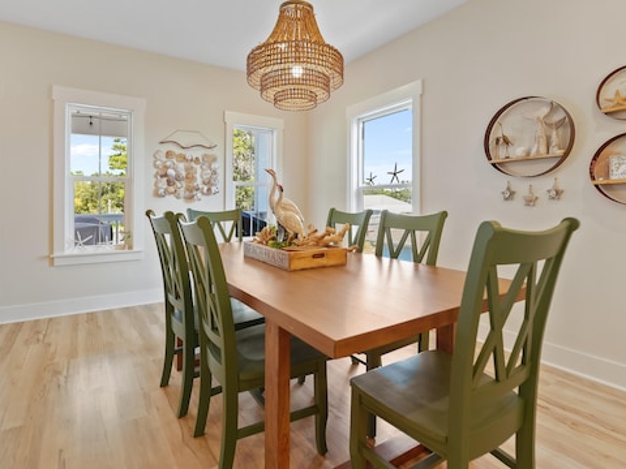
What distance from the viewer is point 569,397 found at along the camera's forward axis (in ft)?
6.90

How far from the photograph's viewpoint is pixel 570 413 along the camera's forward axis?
1.94 m

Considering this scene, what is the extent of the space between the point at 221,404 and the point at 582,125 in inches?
107

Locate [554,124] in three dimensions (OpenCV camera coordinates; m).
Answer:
(1.59, -0.72, 2.48)

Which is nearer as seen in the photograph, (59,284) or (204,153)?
(59,284)

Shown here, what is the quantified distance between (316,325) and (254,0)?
2893 mm

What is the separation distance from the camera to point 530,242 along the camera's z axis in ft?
2.96

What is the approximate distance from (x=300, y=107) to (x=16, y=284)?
3.04 m

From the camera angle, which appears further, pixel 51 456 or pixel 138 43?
pixel 138 43

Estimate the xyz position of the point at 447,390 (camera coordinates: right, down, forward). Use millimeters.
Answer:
(429, 496, 1206)

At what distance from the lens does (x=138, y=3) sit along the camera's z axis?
3016 millimetres

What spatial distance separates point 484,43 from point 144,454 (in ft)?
11.1

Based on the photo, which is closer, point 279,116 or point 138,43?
point 138,43

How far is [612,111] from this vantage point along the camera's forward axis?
217 centimetres

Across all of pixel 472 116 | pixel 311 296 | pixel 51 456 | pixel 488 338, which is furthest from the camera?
pixel 472 116

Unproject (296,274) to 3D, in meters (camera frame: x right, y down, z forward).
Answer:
(-0.07, 0.17, 1.67)

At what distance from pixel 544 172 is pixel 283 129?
3072 mm

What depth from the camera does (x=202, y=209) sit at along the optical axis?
431 centimetres

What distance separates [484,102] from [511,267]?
127 centimetres

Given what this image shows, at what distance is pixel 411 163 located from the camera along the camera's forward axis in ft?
11.6

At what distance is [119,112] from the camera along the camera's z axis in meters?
3.84

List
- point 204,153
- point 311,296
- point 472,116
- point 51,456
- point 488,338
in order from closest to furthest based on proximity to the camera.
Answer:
1. point 488,338
2. point 311,296
3. point 51,456
4. point 472,116
5. point 204,153

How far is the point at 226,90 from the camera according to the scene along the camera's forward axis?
14.4ft
